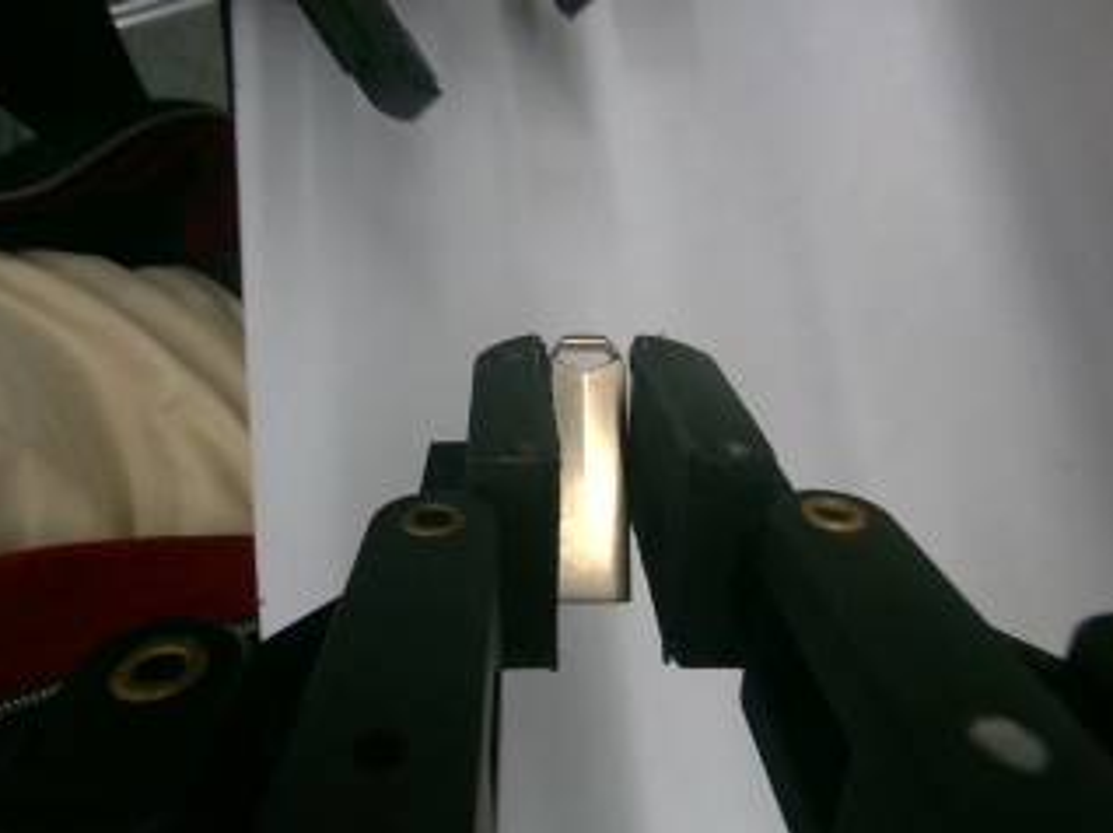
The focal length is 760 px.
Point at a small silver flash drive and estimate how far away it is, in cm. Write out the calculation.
Position in the image: (593, 474)
Edge pixels: (587, 337), (592, 599)
Apparent size = √((592 - 587)² + (599 - 337)²) = 262 px
True size ≈ 3.4 cm
Distance from the camera = focal length · true size / apparent size = 760 · 3.4 / 262 = 9.9 cm
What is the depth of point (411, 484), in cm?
24.8
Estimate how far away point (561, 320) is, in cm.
25.1
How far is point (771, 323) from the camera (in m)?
0.237
